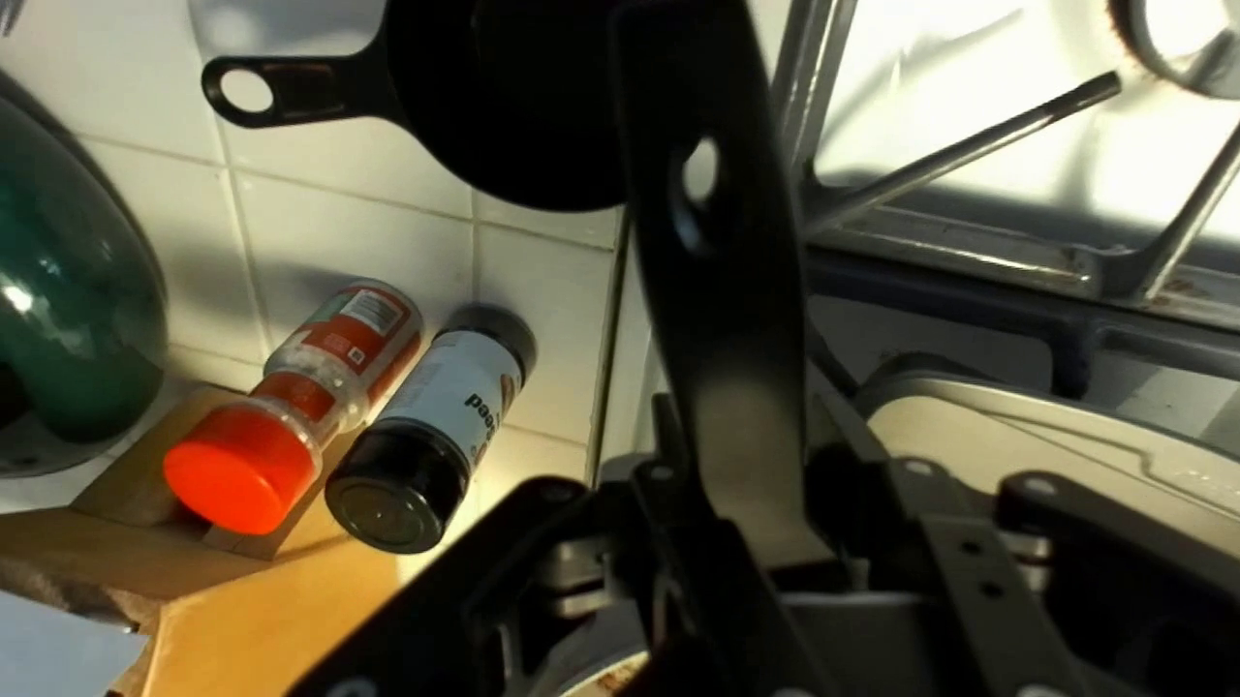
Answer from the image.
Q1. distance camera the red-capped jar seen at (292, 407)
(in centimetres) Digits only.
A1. 26.4

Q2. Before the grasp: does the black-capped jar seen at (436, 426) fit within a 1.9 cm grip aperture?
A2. no

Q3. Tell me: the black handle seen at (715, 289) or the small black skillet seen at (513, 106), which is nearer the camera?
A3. black handle

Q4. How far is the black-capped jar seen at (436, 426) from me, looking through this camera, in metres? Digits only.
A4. 0.259

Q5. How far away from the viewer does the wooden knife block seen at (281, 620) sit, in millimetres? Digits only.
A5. 333

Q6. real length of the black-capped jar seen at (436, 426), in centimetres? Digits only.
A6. 11.1

